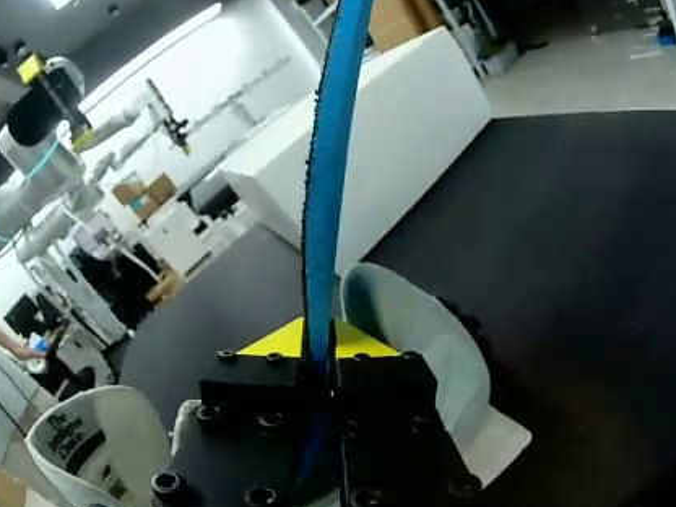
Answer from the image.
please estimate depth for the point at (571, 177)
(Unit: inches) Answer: 9.7 in
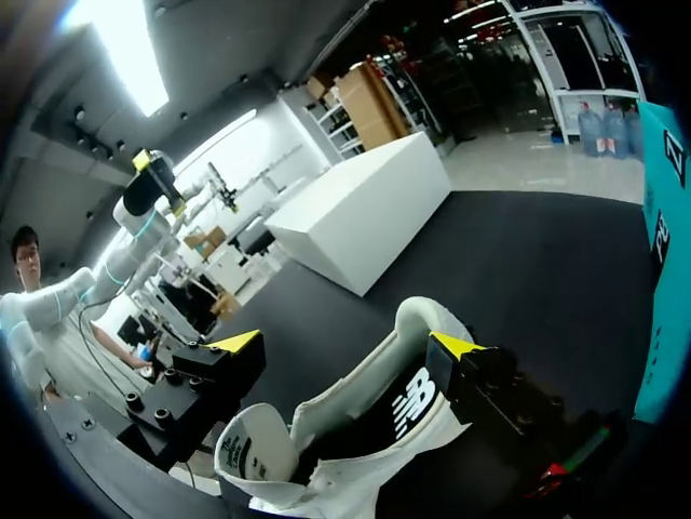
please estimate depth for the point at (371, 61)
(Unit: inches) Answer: 89.1 in
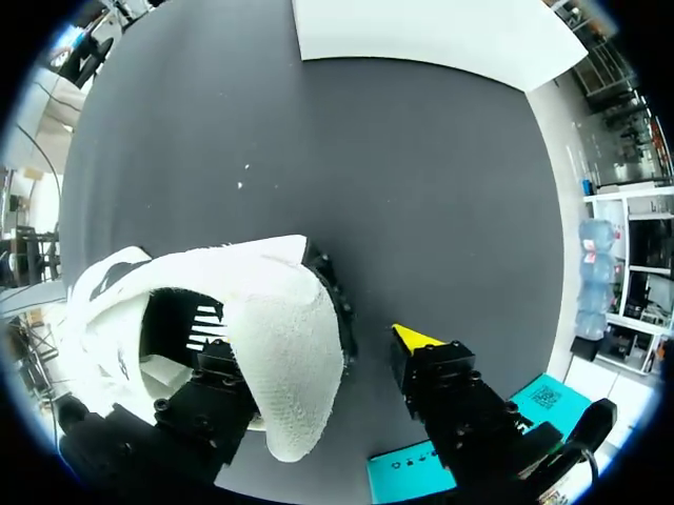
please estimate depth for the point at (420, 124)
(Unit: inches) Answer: 6.2 in
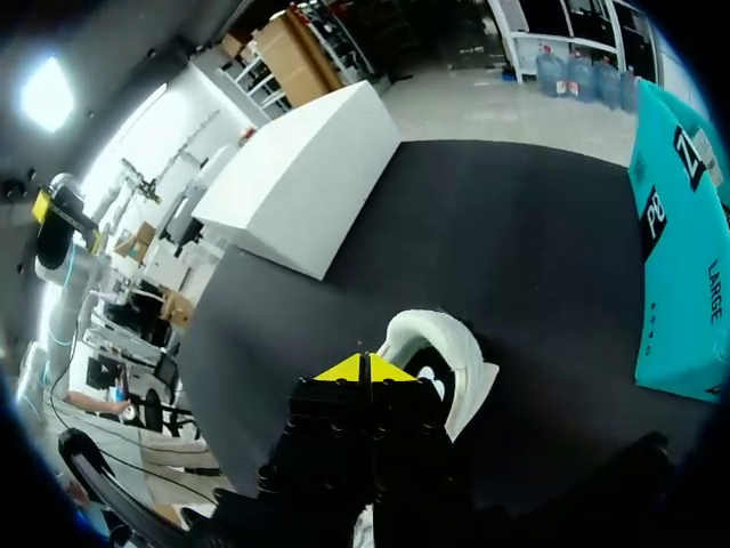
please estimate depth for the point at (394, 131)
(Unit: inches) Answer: 15.3 in
